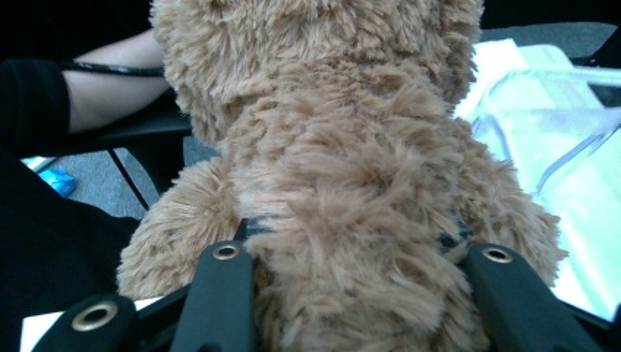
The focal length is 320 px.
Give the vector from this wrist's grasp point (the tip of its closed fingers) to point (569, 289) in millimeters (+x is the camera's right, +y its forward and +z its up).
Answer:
(277, 235, -116)

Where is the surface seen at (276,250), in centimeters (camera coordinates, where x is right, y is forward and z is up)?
(-0.7, 7.1, -1.6)

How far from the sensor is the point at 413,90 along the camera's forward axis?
0.081 meters

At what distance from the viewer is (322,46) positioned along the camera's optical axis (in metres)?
0.083

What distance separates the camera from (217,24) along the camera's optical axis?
87 millimetres

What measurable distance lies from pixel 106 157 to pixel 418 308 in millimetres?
1514

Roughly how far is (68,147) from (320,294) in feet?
1.731

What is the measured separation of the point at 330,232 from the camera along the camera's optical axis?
0.071m

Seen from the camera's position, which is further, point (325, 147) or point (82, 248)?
point (82, 248)

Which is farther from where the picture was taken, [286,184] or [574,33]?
[574,33]

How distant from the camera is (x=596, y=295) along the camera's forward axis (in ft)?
1.126

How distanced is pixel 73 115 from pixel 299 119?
451 millimetres

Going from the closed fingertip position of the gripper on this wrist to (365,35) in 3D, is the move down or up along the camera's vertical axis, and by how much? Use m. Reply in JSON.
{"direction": "up", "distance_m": 0.045}

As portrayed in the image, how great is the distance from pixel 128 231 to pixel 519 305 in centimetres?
47.0

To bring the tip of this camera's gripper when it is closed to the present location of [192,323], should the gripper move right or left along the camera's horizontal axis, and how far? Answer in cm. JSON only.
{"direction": "left", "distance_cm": 2.9}

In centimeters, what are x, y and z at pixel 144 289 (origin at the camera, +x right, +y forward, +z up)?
(-4.8, 9.1, -3.2)

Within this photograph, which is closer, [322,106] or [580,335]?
[580,335]

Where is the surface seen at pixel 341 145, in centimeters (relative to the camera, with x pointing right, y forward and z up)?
(0.8, 7.7, 0.7)

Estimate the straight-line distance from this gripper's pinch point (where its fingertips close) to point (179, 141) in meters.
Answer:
0.481

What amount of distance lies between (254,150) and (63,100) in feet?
1.413

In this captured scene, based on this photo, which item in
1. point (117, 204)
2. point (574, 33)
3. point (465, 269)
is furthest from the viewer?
point (574, 33)

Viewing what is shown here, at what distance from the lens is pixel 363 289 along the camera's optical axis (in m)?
0.065

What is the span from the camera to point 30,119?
0.373m

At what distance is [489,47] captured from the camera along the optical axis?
1.808 ft

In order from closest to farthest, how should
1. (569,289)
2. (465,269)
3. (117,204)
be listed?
(465,269) < (569,289) < (117,204)

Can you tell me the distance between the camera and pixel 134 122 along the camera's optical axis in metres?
0.457

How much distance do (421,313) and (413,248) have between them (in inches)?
0.52
